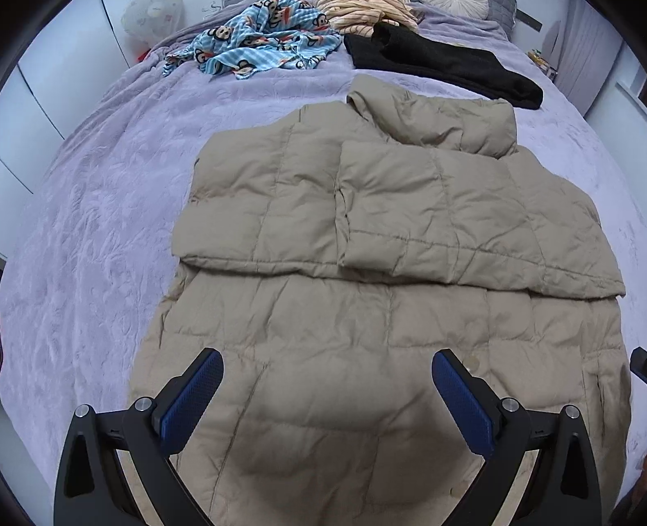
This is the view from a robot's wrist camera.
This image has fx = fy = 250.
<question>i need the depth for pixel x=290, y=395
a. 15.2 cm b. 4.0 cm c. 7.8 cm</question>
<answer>a</answer>
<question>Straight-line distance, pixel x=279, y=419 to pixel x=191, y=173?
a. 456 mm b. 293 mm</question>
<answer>b</answer>
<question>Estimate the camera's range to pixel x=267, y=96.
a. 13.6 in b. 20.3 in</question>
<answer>a</answer>
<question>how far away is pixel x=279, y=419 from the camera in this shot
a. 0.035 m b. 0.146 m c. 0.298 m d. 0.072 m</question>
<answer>b</answer>
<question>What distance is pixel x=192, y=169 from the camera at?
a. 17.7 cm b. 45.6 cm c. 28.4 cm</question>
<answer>c</answer>
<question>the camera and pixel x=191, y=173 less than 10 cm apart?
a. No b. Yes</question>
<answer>a</answer>
